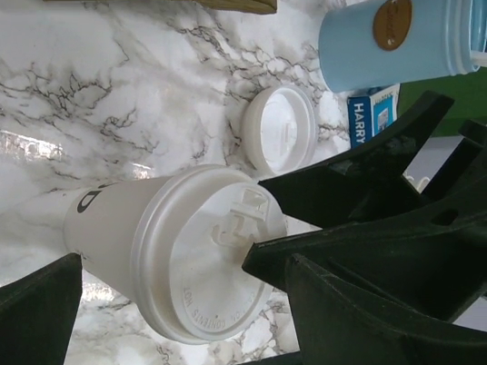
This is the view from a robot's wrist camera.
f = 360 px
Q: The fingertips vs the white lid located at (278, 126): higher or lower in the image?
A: lower
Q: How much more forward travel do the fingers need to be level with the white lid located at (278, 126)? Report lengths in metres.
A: 0.220 meters
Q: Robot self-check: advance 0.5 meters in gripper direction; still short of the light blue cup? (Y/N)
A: N
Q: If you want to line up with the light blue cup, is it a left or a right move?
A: right
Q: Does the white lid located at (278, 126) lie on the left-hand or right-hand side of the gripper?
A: right
